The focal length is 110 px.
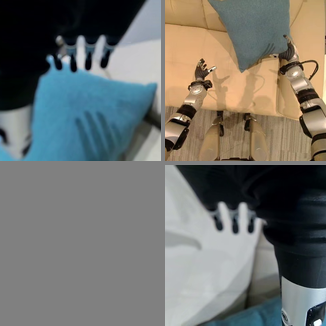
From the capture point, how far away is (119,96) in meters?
0.239

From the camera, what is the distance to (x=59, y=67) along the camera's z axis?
5.40 inches

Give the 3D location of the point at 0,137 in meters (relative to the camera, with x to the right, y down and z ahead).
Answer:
(-0.054, 0.038, 0.071)

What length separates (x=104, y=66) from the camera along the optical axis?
13.6cm

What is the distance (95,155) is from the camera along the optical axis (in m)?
0.160

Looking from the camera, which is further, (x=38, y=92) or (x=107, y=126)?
(x=38, y=92)

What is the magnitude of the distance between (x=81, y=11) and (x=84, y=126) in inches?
6.88

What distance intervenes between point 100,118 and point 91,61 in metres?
0.115

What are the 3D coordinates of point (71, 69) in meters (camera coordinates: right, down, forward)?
(-0.012, -0.014, 0.140)

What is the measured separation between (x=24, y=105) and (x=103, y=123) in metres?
0.159

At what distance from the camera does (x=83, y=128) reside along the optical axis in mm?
185

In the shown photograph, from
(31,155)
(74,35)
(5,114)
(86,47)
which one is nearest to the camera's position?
(5,114)

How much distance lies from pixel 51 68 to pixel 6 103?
0.256 m

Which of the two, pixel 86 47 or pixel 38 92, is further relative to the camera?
pixel 38 92

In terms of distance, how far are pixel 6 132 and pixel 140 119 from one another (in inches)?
9.45

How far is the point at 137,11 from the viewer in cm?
6.9

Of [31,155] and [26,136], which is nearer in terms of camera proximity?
[26,136]

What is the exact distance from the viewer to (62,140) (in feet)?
0.564

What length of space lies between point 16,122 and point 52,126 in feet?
0.438

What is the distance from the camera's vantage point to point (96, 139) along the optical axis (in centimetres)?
17.3

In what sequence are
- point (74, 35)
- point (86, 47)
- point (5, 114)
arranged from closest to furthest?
point (5, 114) < point (74, 35) < point (86, 47)

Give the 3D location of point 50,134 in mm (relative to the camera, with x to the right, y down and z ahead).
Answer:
(-51, 92, 178)

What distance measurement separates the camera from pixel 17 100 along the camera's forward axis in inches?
2.45
